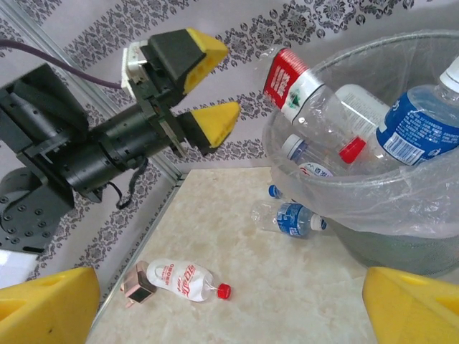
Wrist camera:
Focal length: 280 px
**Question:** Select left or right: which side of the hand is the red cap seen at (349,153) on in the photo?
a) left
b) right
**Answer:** b) right

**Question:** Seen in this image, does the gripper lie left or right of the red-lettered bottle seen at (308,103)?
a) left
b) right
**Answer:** a) left

